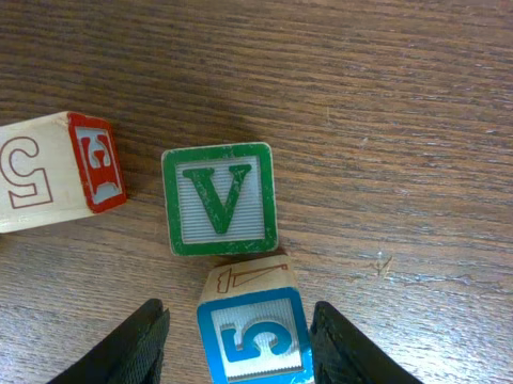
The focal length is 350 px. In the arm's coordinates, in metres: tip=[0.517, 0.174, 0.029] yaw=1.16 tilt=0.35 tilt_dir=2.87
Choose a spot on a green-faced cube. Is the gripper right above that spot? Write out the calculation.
Green-faced cube: at (219, 185)
Going straight down, the gripper lands at: (236, 314)
Offset right in the picture ≈ -0.004 m
Offset up in the picture ≈ 0.037 m
Picture right, in the arm's axes = (cos(yaw), sin(yaw)) = (cos(1.16), sin(1.16)) = (0.399, 0.917)
Picture up, in the arm's axes = (-sin(yaw), cos(yaw)) = (-0.917, 0.399)
Move = offset right · picture right + offset up · picture up = -0.004 · (0.399, 0.917) + 0.037 · (-0.917, 0.399) = (-0.036, 0.011) m
Target = tip + move = (0.517, 0.174) + (-0.036, 0.011) = (0.481, 0.185) m
Distance to move = √((-0.036)² + 0.011²) = 0.038 m
Lined up (within 0.02 m)? 0.038 ≥ 0.02, so no
